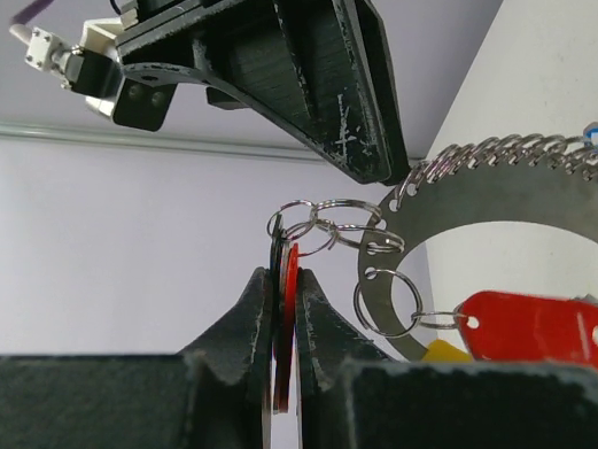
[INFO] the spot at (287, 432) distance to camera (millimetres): 693
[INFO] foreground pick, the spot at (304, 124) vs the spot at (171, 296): spot at (304, 124)
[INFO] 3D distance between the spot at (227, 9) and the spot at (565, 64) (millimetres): 435
